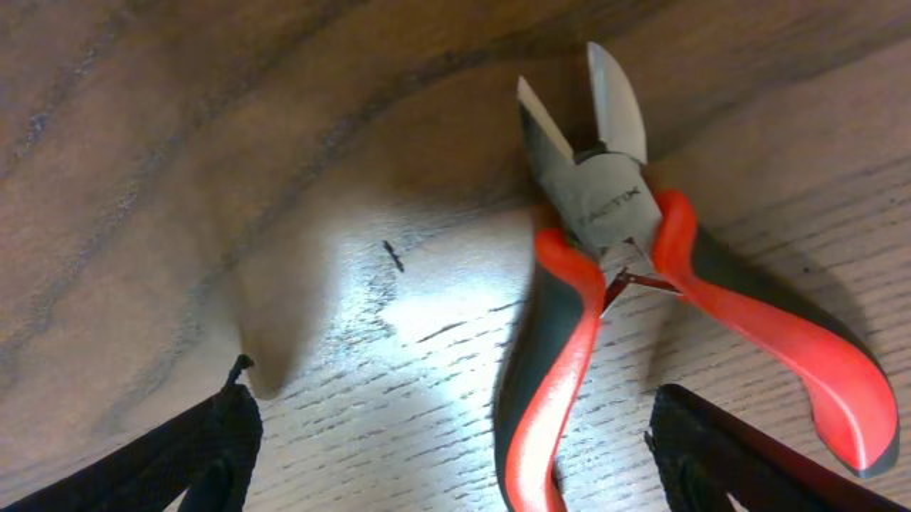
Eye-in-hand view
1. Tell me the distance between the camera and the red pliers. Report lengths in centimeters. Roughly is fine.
Somewhere near 7 centimeters.
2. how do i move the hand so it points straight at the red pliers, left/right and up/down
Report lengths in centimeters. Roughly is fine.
Roughly 2 centimeters right and 5 centimeters up.
